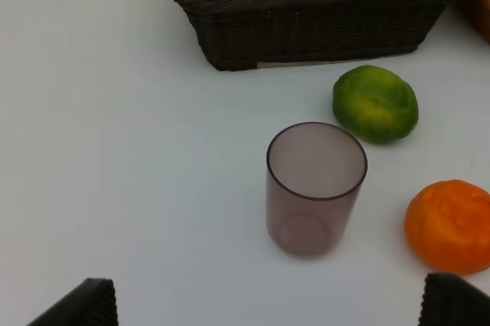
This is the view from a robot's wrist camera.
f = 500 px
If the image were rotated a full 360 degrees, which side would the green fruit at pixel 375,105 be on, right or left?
right
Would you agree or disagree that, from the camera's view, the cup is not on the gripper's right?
disagree
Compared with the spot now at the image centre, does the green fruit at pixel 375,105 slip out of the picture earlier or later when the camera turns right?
later
